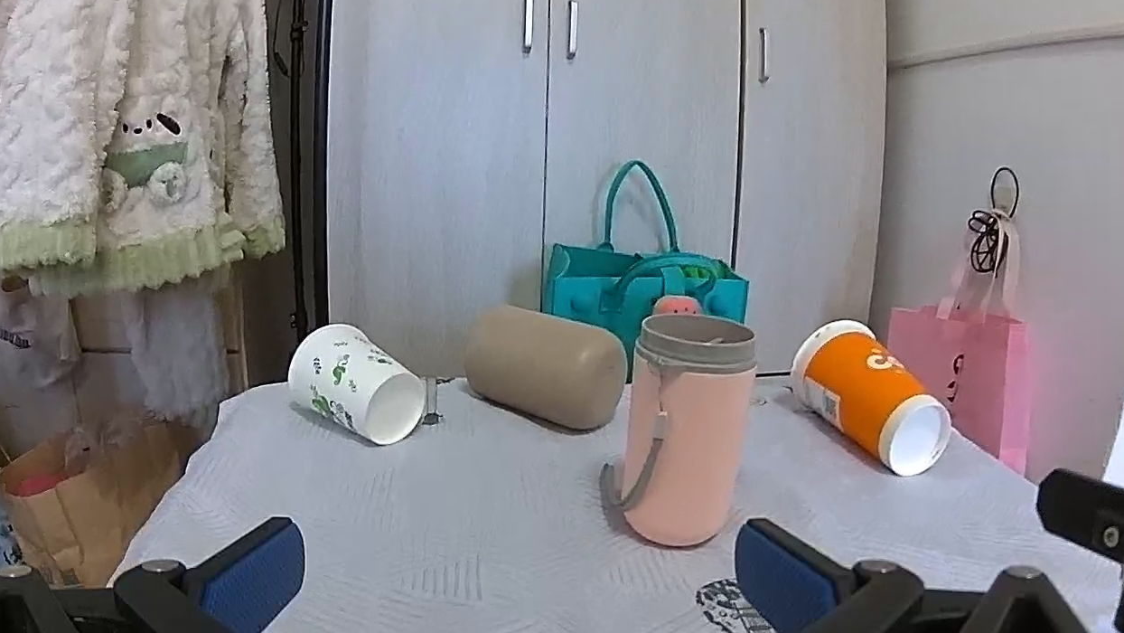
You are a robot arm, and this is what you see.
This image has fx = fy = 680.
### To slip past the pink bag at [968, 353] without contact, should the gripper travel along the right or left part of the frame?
left

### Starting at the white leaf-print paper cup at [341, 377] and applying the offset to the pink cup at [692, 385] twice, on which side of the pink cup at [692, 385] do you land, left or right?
right

